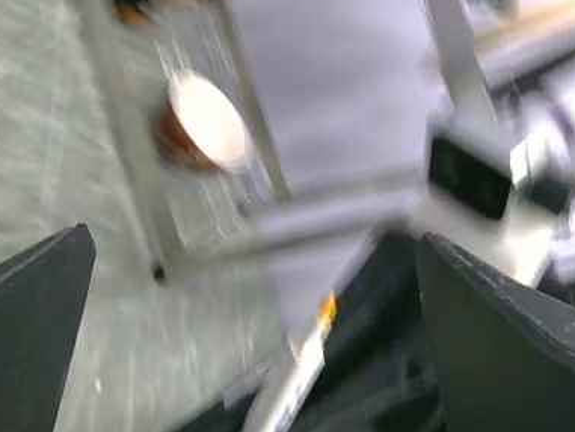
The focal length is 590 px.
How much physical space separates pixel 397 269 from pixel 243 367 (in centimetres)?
57.9

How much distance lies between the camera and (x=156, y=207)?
0.625 metres

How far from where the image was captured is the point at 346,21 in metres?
0.906

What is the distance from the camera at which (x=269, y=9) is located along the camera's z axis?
3.096 feet

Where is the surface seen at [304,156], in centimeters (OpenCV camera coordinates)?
(2.6, -9.6, 94.4)

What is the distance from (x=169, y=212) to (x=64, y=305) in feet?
1.631

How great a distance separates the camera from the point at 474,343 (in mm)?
108

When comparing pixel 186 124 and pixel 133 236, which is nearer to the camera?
pixel 133 236

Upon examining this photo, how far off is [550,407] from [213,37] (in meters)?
0.868

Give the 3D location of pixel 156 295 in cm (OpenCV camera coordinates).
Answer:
(-13.8, 8.3, 62.8)

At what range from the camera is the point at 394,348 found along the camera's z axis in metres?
0.244

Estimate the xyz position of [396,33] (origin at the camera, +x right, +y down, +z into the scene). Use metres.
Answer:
(0.165, -0.277, 0.883)

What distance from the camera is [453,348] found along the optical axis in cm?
12.1

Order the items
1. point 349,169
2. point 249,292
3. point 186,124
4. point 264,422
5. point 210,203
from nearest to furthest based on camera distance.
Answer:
point 264,422, point 186,124, point 210,203, point 249,292, point 349,169

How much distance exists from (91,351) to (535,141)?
0.420 meters

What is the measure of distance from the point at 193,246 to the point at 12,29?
319 millimetres

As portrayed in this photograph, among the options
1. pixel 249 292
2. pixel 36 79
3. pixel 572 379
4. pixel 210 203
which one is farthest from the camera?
pixel 249 292

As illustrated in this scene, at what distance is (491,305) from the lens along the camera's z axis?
9.9 centimetres

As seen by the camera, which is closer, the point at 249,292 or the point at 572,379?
the point at 572,379

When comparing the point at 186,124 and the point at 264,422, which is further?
the point at 186,124

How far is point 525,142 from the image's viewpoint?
8.77 inches

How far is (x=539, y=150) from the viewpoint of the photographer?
0.221 metres

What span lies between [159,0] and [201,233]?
11.32 inches
